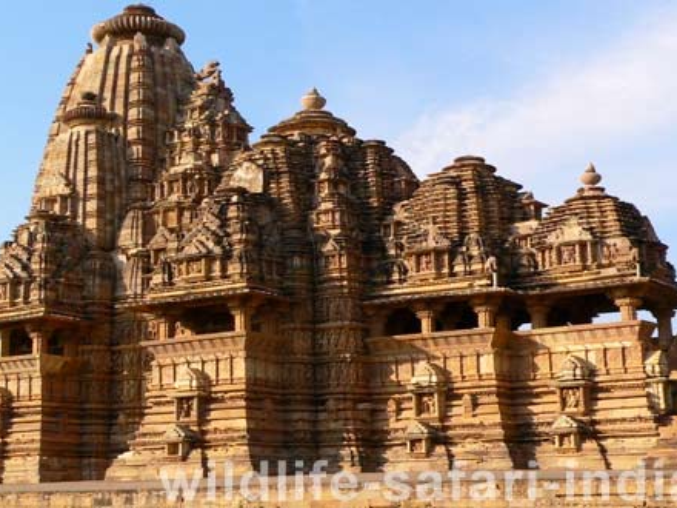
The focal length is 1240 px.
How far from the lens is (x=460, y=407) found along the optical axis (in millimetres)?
30946

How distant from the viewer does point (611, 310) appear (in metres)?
33.1

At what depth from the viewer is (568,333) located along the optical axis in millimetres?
30356

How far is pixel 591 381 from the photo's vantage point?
97.4 feet

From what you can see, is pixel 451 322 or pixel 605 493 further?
pixel 451 322

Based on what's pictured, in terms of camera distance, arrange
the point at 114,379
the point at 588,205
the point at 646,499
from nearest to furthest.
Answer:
the point at 646,499 → the point at 588,205 → the point at 114,379

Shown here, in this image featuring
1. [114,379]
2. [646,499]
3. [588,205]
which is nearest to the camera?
[646,499]

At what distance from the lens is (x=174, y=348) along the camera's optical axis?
3284cm

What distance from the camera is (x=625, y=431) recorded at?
2907 cm

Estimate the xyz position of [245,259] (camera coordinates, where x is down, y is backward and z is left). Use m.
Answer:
(0.14, -31.86, 2.40)

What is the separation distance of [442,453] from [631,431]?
182 inches

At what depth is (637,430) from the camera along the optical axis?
2891 centimetres

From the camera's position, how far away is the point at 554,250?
31.2m

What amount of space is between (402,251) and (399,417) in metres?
4.46

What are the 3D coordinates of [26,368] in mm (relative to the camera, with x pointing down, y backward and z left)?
(3311, -35621, 9000)

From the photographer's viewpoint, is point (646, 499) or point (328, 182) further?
point (328, 182)

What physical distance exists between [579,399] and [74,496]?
39.4ft

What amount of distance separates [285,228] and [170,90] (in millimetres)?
9976

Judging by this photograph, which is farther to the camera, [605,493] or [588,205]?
[588,205]

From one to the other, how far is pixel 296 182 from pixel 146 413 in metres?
7.68

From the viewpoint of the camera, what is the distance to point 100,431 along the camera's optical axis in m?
36.3

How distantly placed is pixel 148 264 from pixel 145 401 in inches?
164

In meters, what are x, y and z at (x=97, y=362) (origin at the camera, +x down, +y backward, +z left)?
(3.22, -36.67, 7.16)
